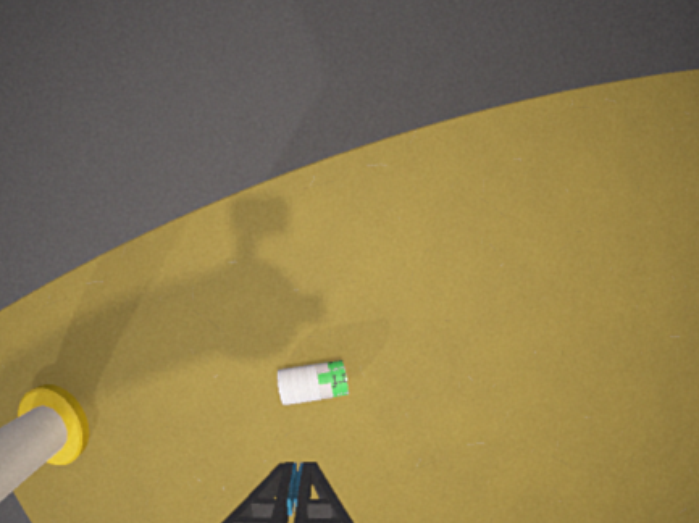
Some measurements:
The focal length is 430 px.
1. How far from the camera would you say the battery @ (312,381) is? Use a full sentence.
The distance between the camera and the battery @ (312,381) comes out to 14.6in.
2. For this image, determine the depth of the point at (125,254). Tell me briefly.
The point at (125,254) is at a depth of 15.3in.
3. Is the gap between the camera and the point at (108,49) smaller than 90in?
yes
